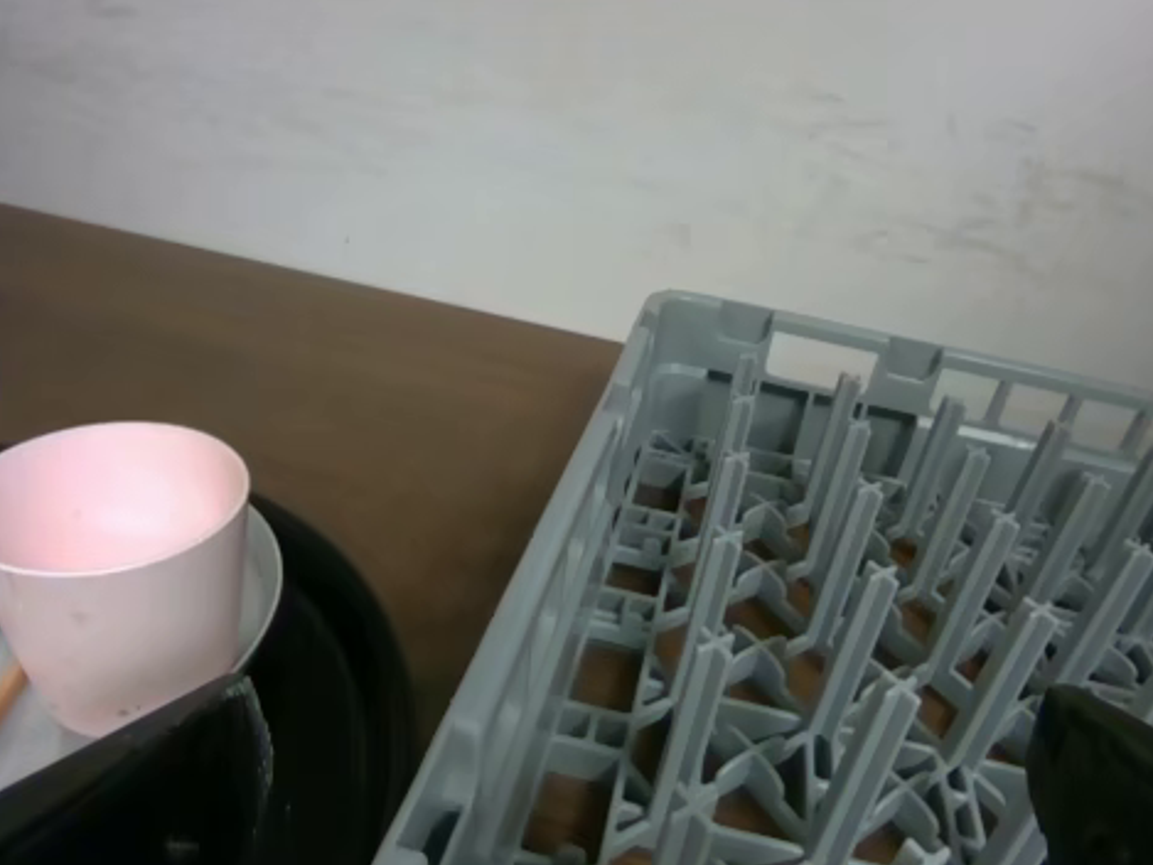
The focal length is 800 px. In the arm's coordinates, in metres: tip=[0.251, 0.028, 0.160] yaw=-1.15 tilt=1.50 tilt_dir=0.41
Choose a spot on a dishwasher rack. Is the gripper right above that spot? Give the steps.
Dishwasher rack: pixel (898, 652)
Where the gripper would land: below the image
Offset right in the image ≈ 0.138 m
Offset up in the image ≈ 0.198 m
Image right, in the arm's axes = (cos(yaw), sin(yaw)) = (cos(-1.15), sin(-1.15)) = (0.408, -0.913)
Image up, in the arm's axes = (-sin(yaw), cos(yaw)) = (0.913, 0.408)
Move = offset right × image right + offset up × image up = 0.138 × (0.408, -0.913) + 0.198 × (0.913, 0.408) = (0.237, -0.045) m
Goal = tip + move = (0.251, 0.028) + (0.237, -0.045) = (0.488, -0.017) m
Length of the move = √(0.237² + (-0.045)²) = 0.241 m
Lined up (within 0.02 m)? 0.241 ≥ 0.02, so no
